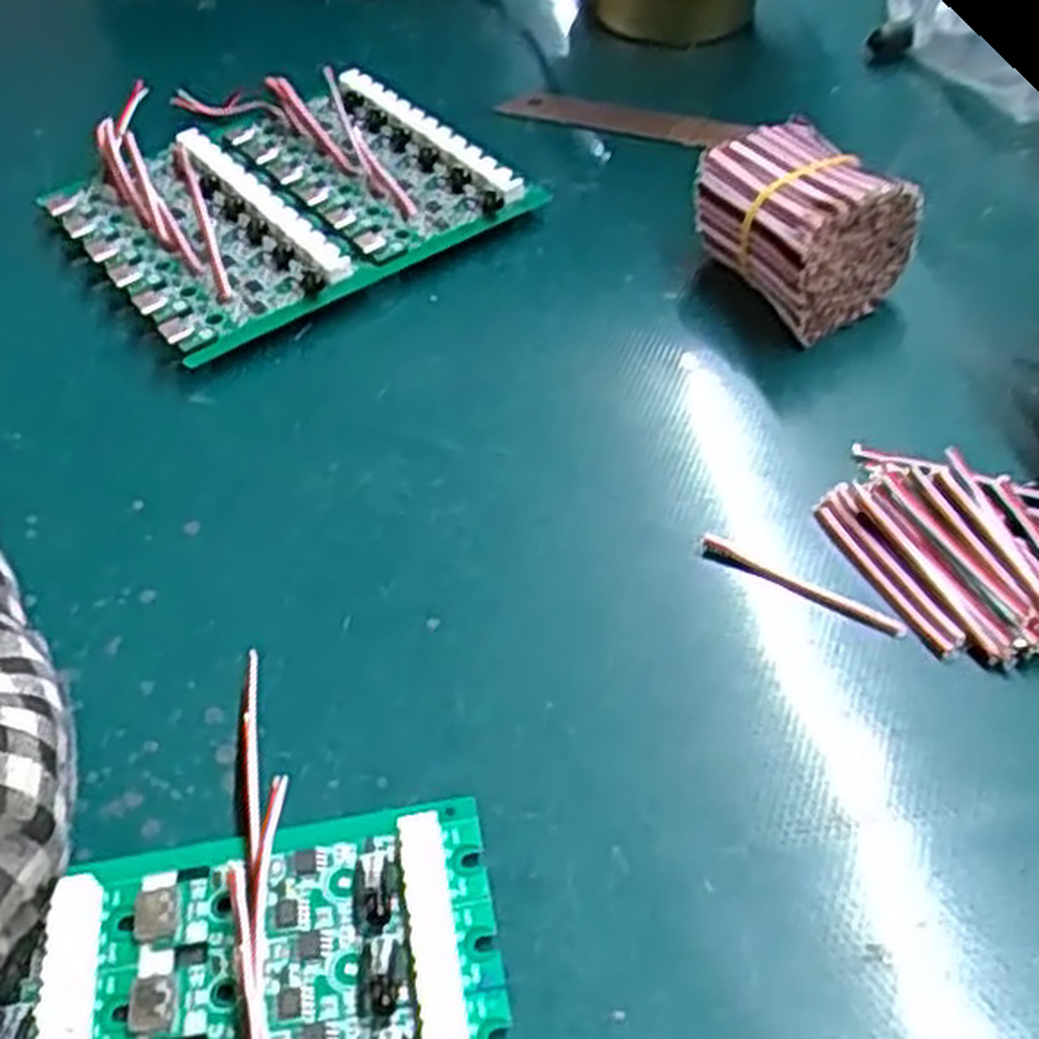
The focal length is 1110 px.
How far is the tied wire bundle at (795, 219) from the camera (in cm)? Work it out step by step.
Endpoints: (707, 148), (872, 311)
Actual size ≈ 6.4 cm
Size in the image = √((872 - 707)² + (311 - 148)²) = 232 px
Distance from the camera = focal length · actual size / size in the image = 1110 · 6.4 / 232 = 30.6 cm
